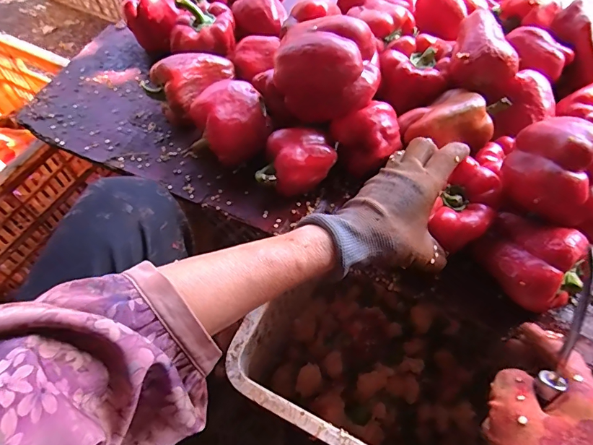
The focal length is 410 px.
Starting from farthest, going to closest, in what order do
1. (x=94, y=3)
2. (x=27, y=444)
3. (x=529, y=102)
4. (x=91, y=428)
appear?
(x=94, y=3), (x=529, y=102), (x=91, y=428), (x=27, y=444)

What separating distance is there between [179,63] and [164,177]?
0.127 metres

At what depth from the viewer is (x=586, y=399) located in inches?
9.63

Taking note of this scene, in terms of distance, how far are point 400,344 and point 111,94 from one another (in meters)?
0.563

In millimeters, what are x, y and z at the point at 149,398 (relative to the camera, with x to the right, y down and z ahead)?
(-97, 116, 270)

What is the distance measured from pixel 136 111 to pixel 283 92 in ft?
0.690

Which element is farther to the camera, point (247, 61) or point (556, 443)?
point (247, 61)

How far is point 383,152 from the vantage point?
1.369ft

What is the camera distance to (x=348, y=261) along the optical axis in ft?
1.039

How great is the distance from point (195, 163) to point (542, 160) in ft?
1.146

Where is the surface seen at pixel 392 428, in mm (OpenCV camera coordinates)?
(135, 288, 571)

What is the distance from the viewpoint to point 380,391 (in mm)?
553

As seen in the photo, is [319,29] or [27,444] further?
[319,29]

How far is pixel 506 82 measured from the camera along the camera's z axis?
42.5cm

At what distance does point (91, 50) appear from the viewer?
58.5 centimetres

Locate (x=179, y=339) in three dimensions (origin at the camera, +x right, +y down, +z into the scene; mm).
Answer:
(-79, 79, 277)

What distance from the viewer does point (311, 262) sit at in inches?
12.31

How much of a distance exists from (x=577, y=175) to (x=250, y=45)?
367mm

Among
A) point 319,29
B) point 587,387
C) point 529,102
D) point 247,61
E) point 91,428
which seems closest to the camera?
point 91,428

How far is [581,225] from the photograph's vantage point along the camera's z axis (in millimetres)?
351

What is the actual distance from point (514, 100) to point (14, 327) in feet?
1.558

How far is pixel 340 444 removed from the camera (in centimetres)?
38.6
